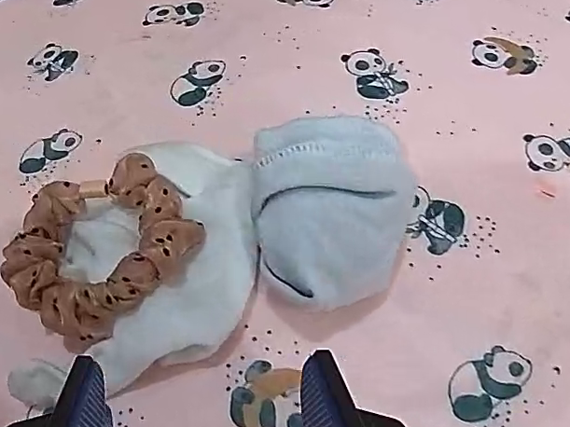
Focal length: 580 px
Question: How far does the knotted leopard-print ribbon lie from the point of view of this shot?
Answer: Maybe 18.9 cm.

Question: Width across the knotted leopard-print ribbon, please.
Answer: My estimate is 6.9 cm.

